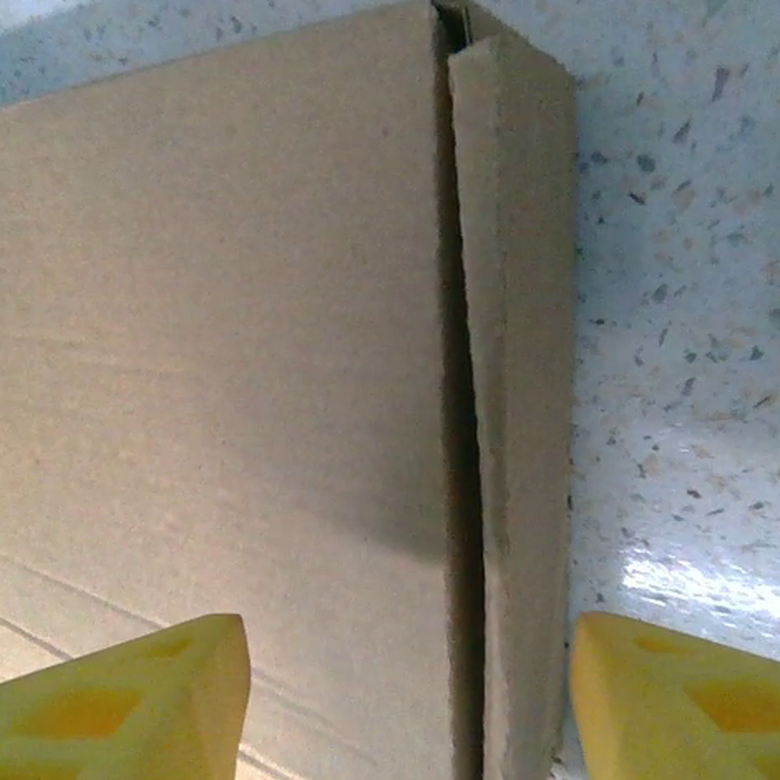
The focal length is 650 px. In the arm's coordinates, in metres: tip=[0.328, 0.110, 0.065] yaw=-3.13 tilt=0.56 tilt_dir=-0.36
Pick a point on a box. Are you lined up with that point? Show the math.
Box: pixel (221, 324)
Where the gripper would land: (441, 610)
Gap right in the image ≈ -0.043 m
Gap up in the image ≈ 0.042 m
Image right, in the arm's axes = (cos(yaw), sin(yaw)) = (cos(-3.13), sin(-3.13)) = (-1.000, -0.012)
Image up, in the arm's axes = (-sin(yaw), cos(yaw)) = (0.012, -1.000)
Move = gap right × image right + gap up × image up = -0.043 × (-1.000, -0.012) + 0.042 × (0.012, -1.000) = (0.044, -0.041) m
Goal = tip + move = (0.328, 0.110) + (0.044, -0.041) = (0.372, 0.069) m
Length of the move = √(0.044² + (-0.041)²) = 0.060 m
Lined up (within 0.02 m)? 0.060 ≥ 0.02, so no
